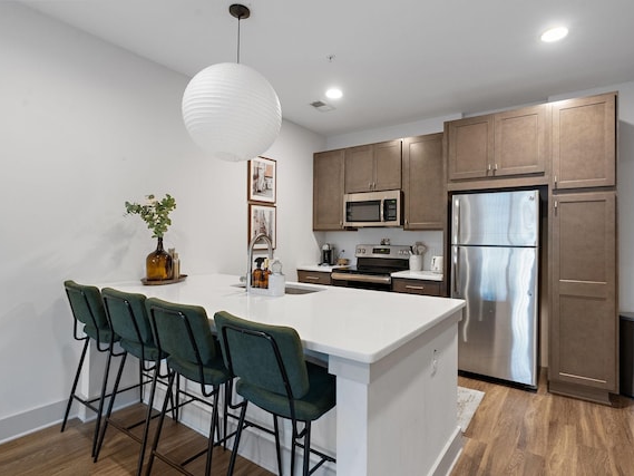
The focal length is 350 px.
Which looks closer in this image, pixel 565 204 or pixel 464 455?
pixel 464 455

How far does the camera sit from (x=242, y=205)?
3645 mm

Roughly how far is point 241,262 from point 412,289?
5.84ft

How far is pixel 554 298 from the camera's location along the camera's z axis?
2830 millimetres

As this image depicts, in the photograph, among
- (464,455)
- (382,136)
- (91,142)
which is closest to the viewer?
(464,455)

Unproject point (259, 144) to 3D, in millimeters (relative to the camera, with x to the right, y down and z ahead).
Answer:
(-292, -476, 1784)

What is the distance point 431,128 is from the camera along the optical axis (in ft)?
13.1

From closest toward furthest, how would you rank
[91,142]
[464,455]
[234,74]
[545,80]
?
[234,74] → [464,455] → [91,142] → [545,80]

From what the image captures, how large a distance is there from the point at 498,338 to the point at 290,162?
2.91 metres

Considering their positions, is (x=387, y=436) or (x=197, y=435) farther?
(x=197, y=435)

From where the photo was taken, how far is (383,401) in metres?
1.30

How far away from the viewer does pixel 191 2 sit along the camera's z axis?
2.12 m

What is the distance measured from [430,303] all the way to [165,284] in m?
1.87

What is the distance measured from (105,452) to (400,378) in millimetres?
1823

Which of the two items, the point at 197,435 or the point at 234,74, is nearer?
the point at 234,74

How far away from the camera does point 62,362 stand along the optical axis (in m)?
2.40

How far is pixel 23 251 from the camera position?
2.21 m

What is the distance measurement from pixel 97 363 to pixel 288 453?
152cm

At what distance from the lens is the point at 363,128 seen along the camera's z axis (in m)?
4.49

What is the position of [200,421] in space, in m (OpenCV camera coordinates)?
(-0.74, 1.17, 2.25)

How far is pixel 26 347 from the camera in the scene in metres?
2.24

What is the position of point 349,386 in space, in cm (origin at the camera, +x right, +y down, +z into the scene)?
(12, 52, 123)

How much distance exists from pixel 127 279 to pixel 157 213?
566 millimetres
